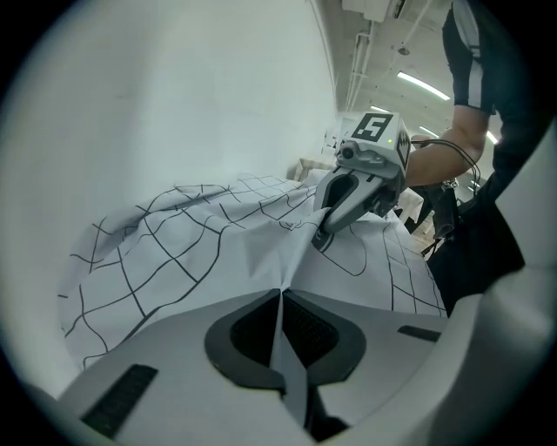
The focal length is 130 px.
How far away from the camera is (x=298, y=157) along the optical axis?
111.1 centimetres

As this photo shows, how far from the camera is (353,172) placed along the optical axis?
16.8cm

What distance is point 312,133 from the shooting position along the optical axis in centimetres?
134.3

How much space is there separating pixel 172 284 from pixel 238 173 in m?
0.430

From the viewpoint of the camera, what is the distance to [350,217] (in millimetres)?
152

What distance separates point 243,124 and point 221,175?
8.43 inches

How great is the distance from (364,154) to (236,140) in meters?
0.429

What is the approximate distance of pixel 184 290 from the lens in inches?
4.66

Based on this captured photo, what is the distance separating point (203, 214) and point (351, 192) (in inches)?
9.32

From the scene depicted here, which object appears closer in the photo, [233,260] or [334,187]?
[233,260]

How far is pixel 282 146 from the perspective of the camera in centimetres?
78.2

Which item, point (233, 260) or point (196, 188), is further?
point (196, 188)

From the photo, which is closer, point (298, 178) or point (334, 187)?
point (334, 187)

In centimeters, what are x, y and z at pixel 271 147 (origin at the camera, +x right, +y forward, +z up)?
(-3.9, 66.3, 42.0)

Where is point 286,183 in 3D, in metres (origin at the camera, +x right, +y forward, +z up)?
(0.030, 0.448, 0.142)

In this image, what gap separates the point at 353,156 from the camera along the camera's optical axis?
0.529 ft

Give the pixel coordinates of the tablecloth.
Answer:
(262, 253)

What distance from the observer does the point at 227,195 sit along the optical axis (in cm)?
30.9
